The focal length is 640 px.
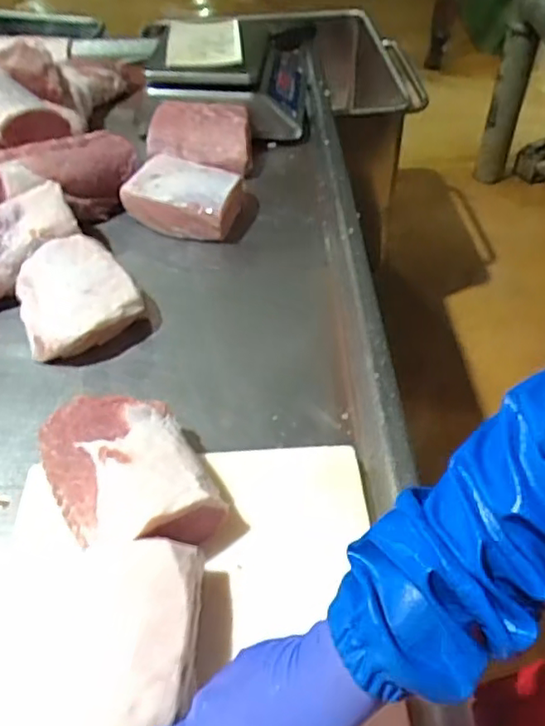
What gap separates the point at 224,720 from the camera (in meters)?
0.355

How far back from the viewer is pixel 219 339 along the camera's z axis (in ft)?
2.418

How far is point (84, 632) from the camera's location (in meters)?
0.448

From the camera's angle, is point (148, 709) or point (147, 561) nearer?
point (148, 709)

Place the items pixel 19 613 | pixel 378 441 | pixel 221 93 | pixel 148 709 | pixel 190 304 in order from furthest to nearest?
pixel 221 93 → pixel 190 304 → pixel 378 441 → pixel 19 613 → pixel 148 709

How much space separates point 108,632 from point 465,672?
0.812ft

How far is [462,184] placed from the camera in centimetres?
246.9

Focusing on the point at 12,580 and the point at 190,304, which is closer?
the point at 12,580

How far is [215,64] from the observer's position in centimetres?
103.0

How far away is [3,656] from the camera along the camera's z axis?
48.3 centimetres

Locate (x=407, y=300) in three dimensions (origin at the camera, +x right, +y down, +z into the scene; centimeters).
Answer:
(40.2, -18.7, 190.3)

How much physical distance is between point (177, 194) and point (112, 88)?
446mm

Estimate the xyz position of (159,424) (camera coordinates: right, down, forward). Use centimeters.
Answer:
(-10.0, 5.4, 56.2)

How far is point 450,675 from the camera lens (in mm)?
316

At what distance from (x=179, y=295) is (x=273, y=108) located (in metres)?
0.426

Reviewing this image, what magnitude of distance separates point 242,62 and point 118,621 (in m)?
0.879

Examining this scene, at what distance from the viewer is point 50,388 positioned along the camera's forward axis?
686mm

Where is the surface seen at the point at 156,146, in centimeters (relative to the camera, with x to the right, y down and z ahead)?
(-18.0, -33.4, 99.1)

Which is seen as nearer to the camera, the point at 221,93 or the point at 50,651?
the point at 50,651

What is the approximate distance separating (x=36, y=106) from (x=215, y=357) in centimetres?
47.7

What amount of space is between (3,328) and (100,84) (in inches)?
24.28

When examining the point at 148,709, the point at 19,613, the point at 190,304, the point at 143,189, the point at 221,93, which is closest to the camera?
the point at 148,709

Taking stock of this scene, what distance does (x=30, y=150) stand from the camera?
849mm
